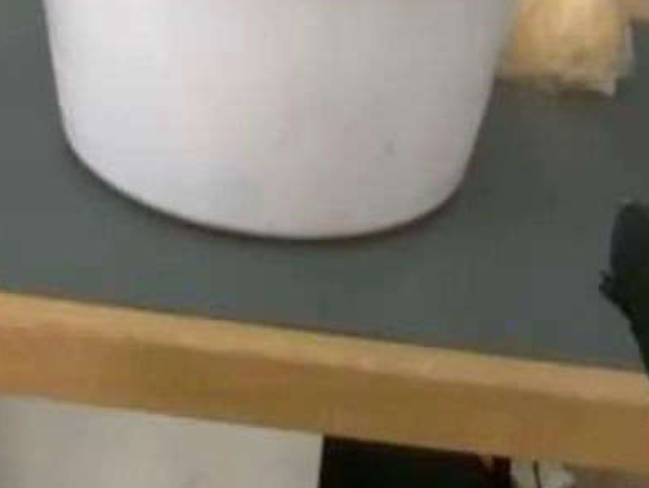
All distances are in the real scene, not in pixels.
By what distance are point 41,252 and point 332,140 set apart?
0.115 m

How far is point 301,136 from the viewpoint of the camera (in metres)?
0.301

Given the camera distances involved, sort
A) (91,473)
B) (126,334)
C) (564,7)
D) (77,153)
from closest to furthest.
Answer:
(126,334)
(77,153)
(564,7)
(91,473)

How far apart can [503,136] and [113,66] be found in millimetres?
218

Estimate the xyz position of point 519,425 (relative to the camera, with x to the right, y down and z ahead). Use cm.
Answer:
(6.7, 4.7, 29.3)

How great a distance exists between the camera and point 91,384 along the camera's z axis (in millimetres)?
284

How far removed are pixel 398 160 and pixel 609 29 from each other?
223 millimetres

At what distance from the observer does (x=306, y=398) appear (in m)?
0.287

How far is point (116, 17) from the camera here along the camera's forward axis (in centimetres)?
29.5

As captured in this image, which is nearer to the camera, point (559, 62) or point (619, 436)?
point (619, 436)

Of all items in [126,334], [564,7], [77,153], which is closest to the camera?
[126,334]

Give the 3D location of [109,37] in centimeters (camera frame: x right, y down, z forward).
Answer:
(-8.1, -5.9, 30.1)

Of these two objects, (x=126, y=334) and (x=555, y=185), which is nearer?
(x=126, y=334)

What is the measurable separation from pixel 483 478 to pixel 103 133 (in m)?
1.163

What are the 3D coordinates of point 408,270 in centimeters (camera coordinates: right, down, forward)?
(3.2, 0.8, 32.6)

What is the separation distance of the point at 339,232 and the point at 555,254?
0.301 feet

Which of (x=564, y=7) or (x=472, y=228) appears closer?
(x=472, y=228)

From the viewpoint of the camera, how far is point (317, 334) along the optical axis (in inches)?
11.45

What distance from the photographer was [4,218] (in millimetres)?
313

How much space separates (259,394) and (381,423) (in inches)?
1.73

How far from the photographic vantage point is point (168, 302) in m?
0.290

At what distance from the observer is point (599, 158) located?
0.431 metres

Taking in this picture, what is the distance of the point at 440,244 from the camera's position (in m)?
0.345
